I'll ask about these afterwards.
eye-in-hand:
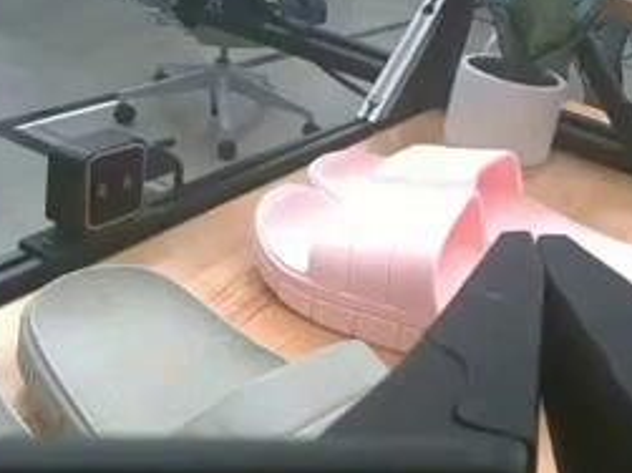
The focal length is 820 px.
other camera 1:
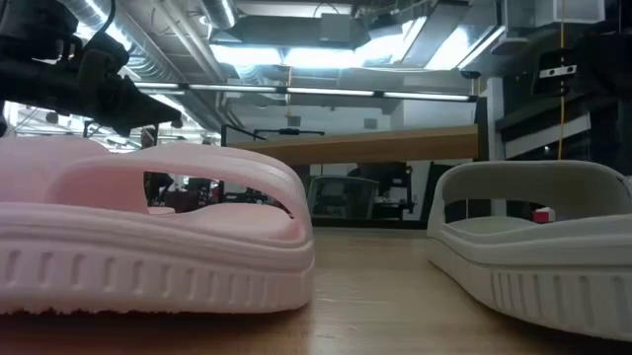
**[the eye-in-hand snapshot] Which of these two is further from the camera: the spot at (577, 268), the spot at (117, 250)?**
spot at (117, 250)

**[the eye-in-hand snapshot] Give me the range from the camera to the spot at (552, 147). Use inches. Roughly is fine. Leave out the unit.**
30

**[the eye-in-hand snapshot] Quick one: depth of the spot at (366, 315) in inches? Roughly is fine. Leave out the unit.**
17

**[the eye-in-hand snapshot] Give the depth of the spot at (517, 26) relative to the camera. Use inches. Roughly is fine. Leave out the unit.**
26

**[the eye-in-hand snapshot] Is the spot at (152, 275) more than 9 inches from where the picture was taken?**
Yes

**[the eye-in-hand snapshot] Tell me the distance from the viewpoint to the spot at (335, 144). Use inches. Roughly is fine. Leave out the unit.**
27

